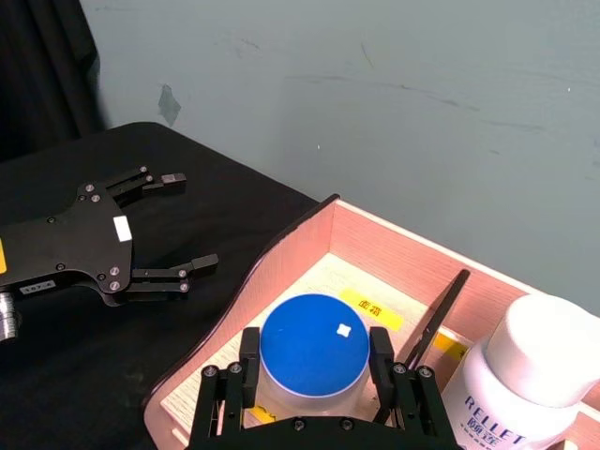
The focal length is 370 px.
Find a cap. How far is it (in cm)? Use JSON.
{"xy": [542, 346], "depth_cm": 12.9}
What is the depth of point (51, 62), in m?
0.71
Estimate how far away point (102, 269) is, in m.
0.23
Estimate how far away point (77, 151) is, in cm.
62.0
